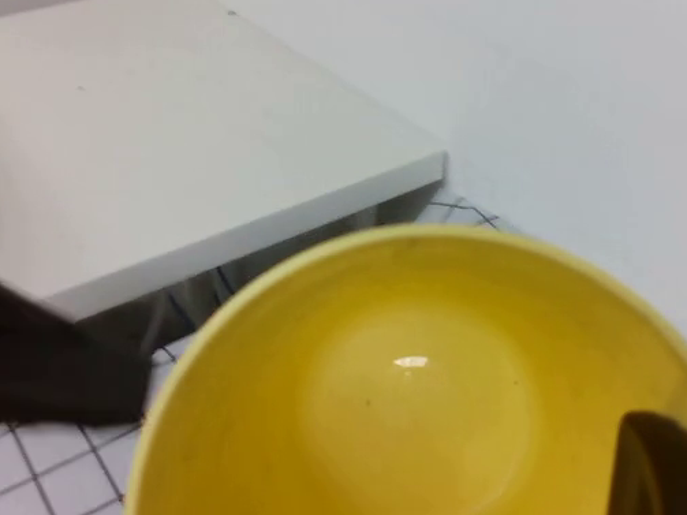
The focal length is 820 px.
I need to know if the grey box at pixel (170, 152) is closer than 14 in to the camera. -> No.
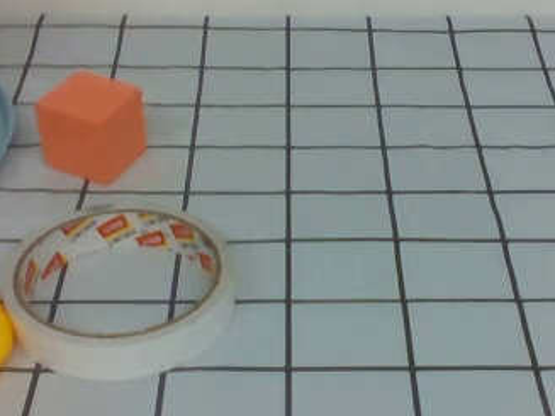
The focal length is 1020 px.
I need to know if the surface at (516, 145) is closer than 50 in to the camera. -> Yes.
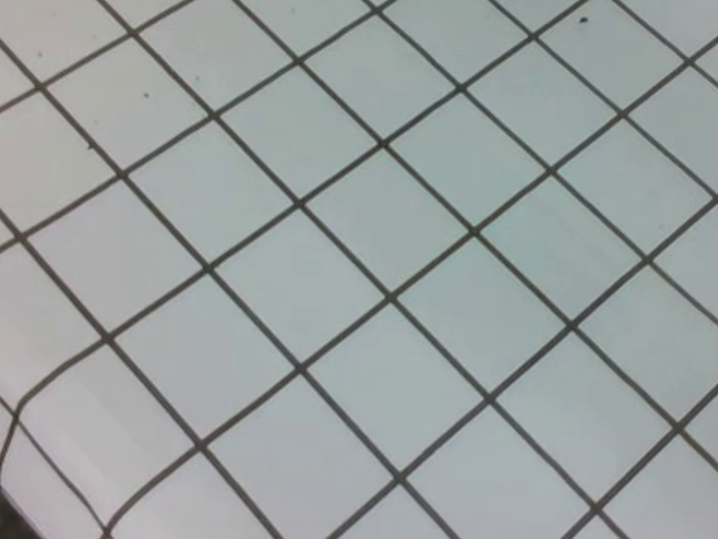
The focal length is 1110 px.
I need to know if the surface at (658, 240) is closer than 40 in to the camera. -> Yes.
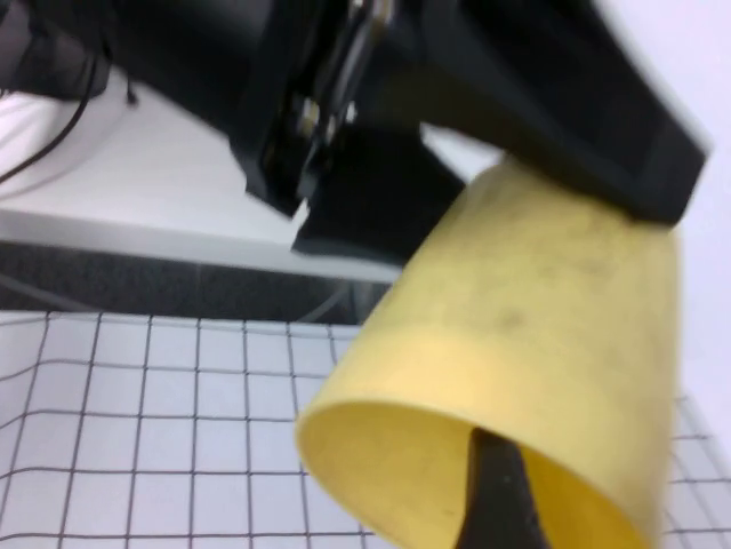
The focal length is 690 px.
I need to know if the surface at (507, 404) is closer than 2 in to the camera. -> No.
